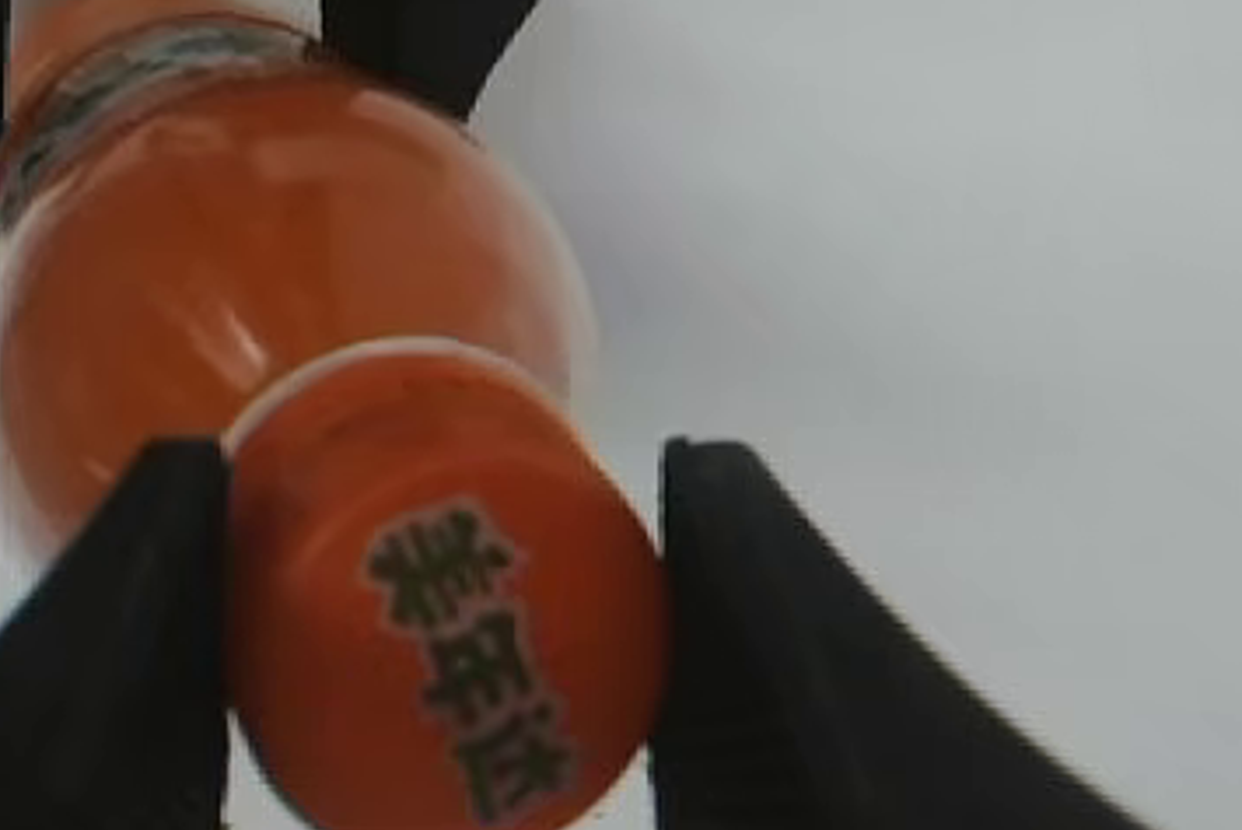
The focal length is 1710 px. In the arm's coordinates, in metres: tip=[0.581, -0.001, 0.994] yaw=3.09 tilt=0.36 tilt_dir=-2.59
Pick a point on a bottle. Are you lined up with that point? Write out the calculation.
Bottle: pixel (253, 271)
Spot straight below the gripper: (450, 582)
Offset right in the image ≈ -0.008 m
Offset up in the image ≈ 0.016 m
Image right, in the arm's axes = (cos(yaw), sin(yaw)) = (cos(3.09), sin(3.09)) = (-0.999, 0.052)
Image up, in the arm's axes = (-sin(yaw), cos(yaw)) = (-0.052, -0.999)
Move = offset right × image right + offset up × image up = -0.008 × (-0.999, 0.052) + 0.016 × (-0.052, -0.999) = (0.007, -0.016) m
Target = tip + move = (0.581, -0.001) + (0.007, -0.016) = (0.588, -0.017) m
Length of the move = √(0.007² + (-0.016)²) = 0.017 m
Lined up (within 0.02 m)? 0.017 < 0.02, so yes
